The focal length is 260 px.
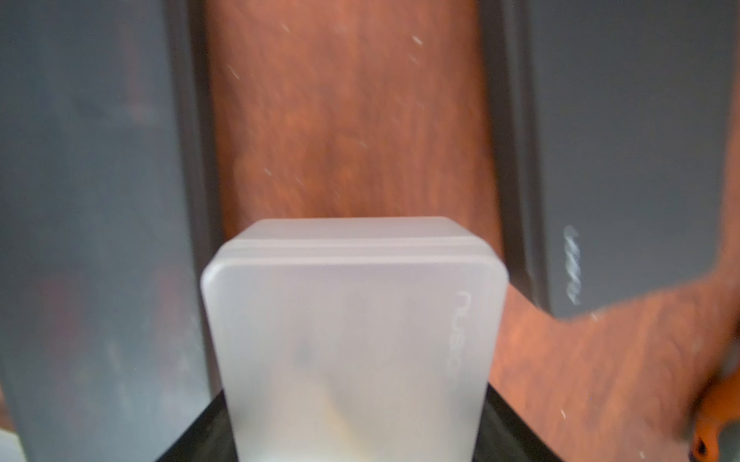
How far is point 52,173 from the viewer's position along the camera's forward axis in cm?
7.2

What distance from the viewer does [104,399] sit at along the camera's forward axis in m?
0.092

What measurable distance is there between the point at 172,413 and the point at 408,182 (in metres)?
0.123

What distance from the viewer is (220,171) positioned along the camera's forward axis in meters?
0.095

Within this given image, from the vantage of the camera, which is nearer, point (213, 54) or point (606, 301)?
point (213, 54)

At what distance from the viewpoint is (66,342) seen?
8.6cm

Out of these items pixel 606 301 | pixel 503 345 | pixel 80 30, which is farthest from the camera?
pixel 503 345

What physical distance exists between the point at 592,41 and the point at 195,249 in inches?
5.35

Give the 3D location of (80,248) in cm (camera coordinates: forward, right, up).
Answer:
(7.9, -9.1, -0.5)

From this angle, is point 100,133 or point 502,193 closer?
point 100,133

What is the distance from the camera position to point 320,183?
0.103 m

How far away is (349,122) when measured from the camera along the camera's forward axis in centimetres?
9.8

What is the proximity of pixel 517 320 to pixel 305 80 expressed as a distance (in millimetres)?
142

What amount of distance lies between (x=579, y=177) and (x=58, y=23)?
0.157m

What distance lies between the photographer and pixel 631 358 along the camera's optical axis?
0.521 feet

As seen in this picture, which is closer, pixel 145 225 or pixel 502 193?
pixel 145 225

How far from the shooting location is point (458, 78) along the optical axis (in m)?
0.100

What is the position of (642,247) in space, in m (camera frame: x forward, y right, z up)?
(0.102, 0.100, -0.005)

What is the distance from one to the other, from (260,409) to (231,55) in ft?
0.328

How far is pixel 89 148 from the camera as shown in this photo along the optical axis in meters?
0.072

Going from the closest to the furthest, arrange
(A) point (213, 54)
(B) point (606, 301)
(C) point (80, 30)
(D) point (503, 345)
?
(C) point (80, 30) → (A) point (213, 54) → (B) point (606, 301) → (D) point (503, 345)

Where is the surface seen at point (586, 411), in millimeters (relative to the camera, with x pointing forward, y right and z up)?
(166, 129, -100)

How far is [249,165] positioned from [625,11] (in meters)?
0.127
